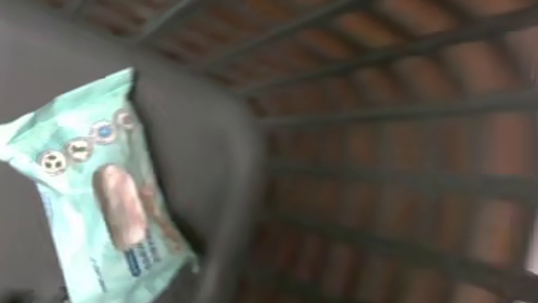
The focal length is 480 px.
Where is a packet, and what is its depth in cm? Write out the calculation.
Location: (73, 146)
Opposite edges: (53, 100), (158, 295)
Span in the image = sqrt((158 - 53)^2 + (295 - 100)^2) = 221 px
Physical span: about 12.1 cm
Distance = focal length * physical span / span in the image = 480 * 12.1 / 221 = 26.3 cm
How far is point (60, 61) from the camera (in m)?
0.262
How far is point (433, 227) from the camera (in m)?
0.188
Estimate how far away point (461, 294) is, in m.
0.172
